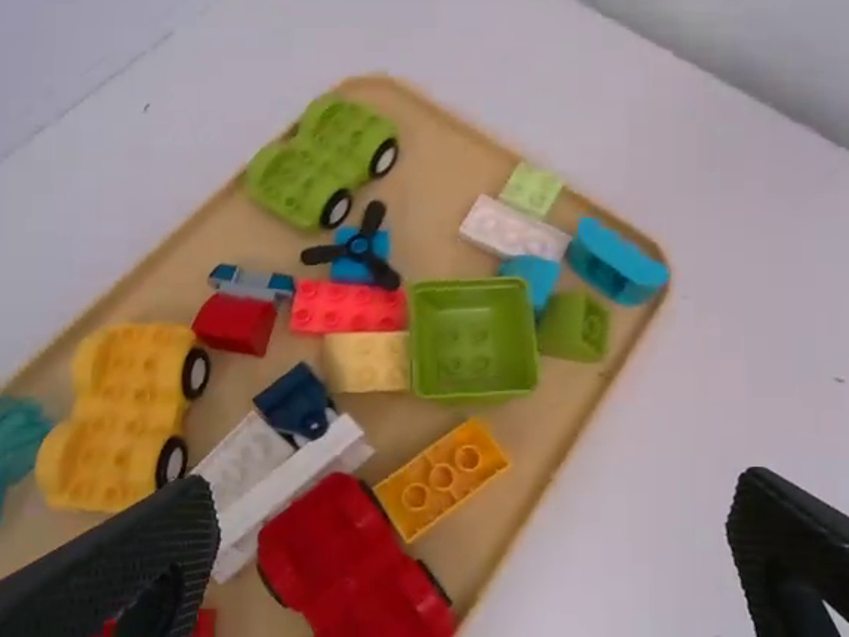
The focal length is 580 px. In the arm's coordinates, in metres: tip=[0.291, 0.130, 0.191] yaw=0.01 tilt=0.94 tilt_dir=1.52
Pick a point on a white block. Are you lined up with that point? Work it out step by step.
White block: at (494, 225)
Going straight down, the gripper lands at: (438, 565)
Offset right in the image ~ 0.030 m
Offset up in the image ~ 0.198 m
Image right, in the arm's axes = (cos(yaw), sin(yaw)) = (cos(0.01), sin(0.01)) = (1.000, 0.010)
Image up, in the arm's axes = (-sin(yaw), cos(yaw)) = (-0.010, 1.000)
Move = offset right * image right + offset up * image up = 0.030 * (1.000, 0.010) + 0.198 * (-0.010, 1.000) = (0.028, 0.198) m
Target = tip + move = (0.291, 0.130) + (0.028, 0.198) = (0.319, 0.328) m
Distance to move = sqrt(0.028**2 + 0.198**2) = 0.200 m
Lined up (within 0.02 m)? 0.200 >= 0.02, so no
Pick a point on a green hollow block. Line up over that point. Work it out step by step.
Green hollow block: at (575, 322)
Going straight down, the gripper lands at: (438, 565)
Offset right in the image ~ 0.073 m
Offset up in the image ~ 0.125 m
Image right, in the arm's axes = (cos(yaw), sin(yaw)) = (cos(0.01), sin(0.01)) = (1.000, 0.010)
Image up, in the arm's axes = (-sin(yaw), cos(yaw)) = (-0.010, 1.000)
Move = offset right * image right + offset up * image up = 0.073 * (1.000, 0.010) + 0.125 * (-0.010, 1.000) = (0.072, 0.126) m
Target = tip + move = (0.291, 0.130) + (0.072, 0.126) = (0.363, 0.256) m
Distance to move = sqrt(0.072**2 + 0.126**2) = 0.145 m
Lined up before the move (within 0.02 m)? 0.145 >= 0.02, so no
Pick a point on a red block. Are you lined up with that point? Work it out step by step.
Red block: at (237, 325)
Going straight down, the gripper lands at: (438, 565)
Offset right in the image ~ -0.112 m
Offset up in the image ~ 0.116 m
Image right, in the arm's axes = (cos(yaw), sin(yaw)) = (cos(0.01), sin(0.01)) = (1.000, 0.010)
Image up, in the arm's axes = (-sin(yaw), cos(yaw)) = (-0.010, 1.000)
Move = offset right * image right + offset up * image up = -0.112 * (1.000, 0.010) + 0.116 * (-0.010, 1.000) = (-0.113, 0.115) m
Target = tip + move = (0.291, 0.130) + (-0.113, 0.115) = (0.178, 0.245) m
Distance to move = sqrt((-0.113)**2 + 0.115**2) = 0.161 m
Lined up (within 0.02 m)? 0.161 >= 0.02, so no
